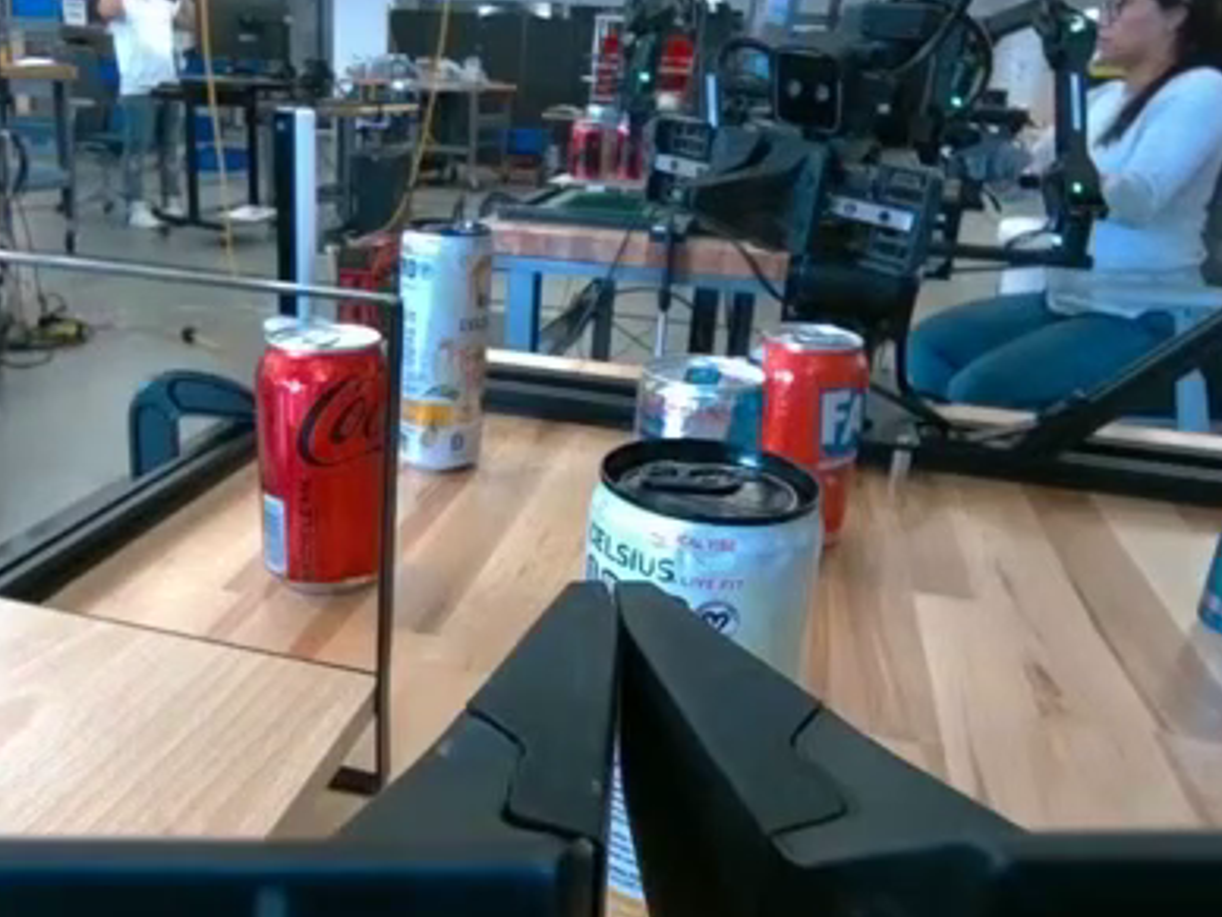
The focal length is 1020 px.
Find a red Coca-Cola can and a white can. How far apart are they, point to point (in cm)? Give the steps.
Red Coca-Cola can: at (322, 401), depth ≈ 46.7 cm
White can: at (700, 521), depth ≈ 22.7 cm
Offset across the image ≈ 13.6 cm
Depth offset = 46.7 − 22.7 = 24.0 cm
Straight-line distance = √(offset across the image² + depth offset²) = √(13.6² + 24.0²) = 27.6 cm
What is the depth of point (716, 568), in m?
0.227
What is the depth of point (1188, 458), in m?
0.714
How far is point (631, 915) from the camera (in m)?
0.306
